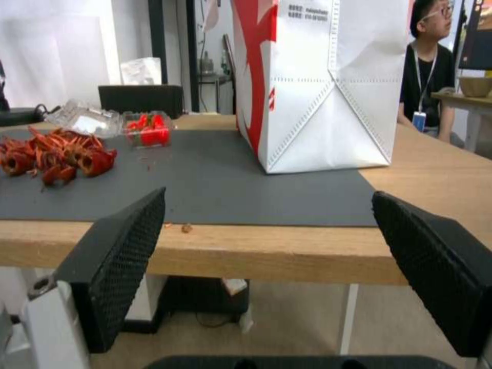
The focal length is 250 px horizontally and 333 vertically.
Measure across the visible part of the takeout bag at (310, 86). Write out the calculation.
Actual span ≈ 25.5 cm
Opposite edges: (236, 86), (400, 86)
Apparent span = 400 - 236 = 164 px
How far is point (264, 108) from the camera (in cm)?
34.1
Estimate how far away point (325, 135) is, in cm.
35.2
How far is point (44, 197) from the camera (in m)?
0.294
